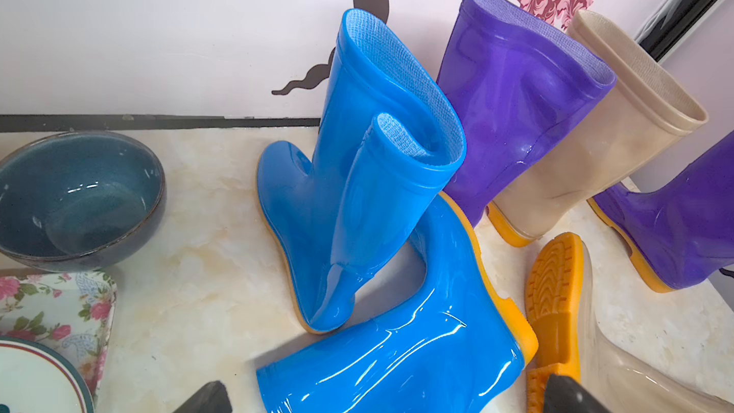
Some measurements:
Where should a text box go to avoid covering the beige boot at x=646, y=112, left or right?

left

If you guide a person facing the camera toward the floral tray at x=54, y=311 by clock directions, with 12 straight ahead, is it closer to 9 o'clock or 3 o'clock?

3 o'clock

To get the beige boot more centred, should the arm rotate the camera a bit left?

no

